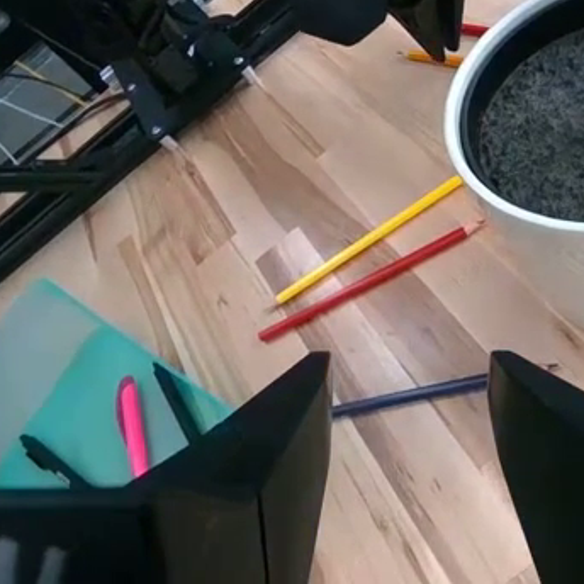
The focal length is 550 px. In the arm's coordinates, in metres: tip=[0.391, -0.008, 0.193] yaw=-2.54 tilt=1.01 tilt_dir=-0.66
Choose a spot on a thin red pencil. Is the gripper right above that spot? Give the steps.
Thin red pencil: at (459, 235)
Spot straight below the gripper: (572, 528)
Error right in the picture ≈ -0.035 m
Error up in the picture ≈ 0.179 m
Picture right, in the arm's axes = (cos(yaw), sin(yaw)) = (cos(-2.54), sin(-2.54)) = (-0.824, -0.566)
Picture up, in the arm's axes = (-sin(yaw), cos(yaw)) = (0.566, -0.824)
Move = error right × picture right + error up × picture up = -0.035 × (-0.824, -0.566) + 0.179 × (0.566, -0.824) = (0.130, -0.128) m
Target = tip + move = (0.391, -0.008) + (0.130, -0.128) = (0.521, -0.136) m
Distance to move = √(0.130² + (-0.128)²) = 0.182 m
Lined up (within 0.02 m)? 0.182 ≥ 0.02, so no
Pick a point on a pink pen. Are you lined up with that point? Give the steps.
Pink pen: at (129, 413)
Spot straight below the gripper: (572, 528)
Error right in the picture ≈ -0.284 m
Error up in the picture ≈ 0.092 m
Picture right, in the arm's axes = (cos(yaw), sin(yaw)) = (cos(-2.54), sin(-2.54)) = (-0.824, -0.566)
Picture up, in the arm's axes = (-sin(yaw), cos(yaw)) = (0.566, -0.824)
Move = error right × picture right + error up × picture up = -0.284 × (-0.824, -0.566) + 0.092 × (0.566, -0.824) = (0.286, 0.085) m
Target = tip + move = (0.391, -0.008) + (0.286, 0.085) = (0.677, 0.077) m
Distance to move = √(0.286² + 0.085²) = 0.298 m
Lined up (within 0.02 m)? 0.298 ≥ 0.02, so no
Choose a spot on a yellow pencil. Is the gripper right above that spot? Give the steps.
Yellow pencil: at (386, 228)
Spot straight below the gripper: (572, 528)
Error right in the picture ≈ -0.085 m
Error up in the picture ≈ 0.201 m
Picture right, in the arm's axes = (cos(yaw), sin(yaw)) = (cos(-2.54), sin(-2.54)) = (-0.824, -0.566)
Picture up, in the arm's axes = (-sin(yaw), cos(yaw)) = (0.566, -0.824)
Move = error right × picture right + error up × picture up = -0.085 × (-0.824, -0.566) + 0.201 × (0.566, -0.824) = (0.184, -0.118) m
Target = tip + move = (0.391, -0.008) + (0.184, -0.118) = (0.575, -0.126) m
Distance to move = √(0.184² + (-0.118)²) = 0.219 m
Lined up (within 0.02 m)? 0.219 ≥ 0.02, so no
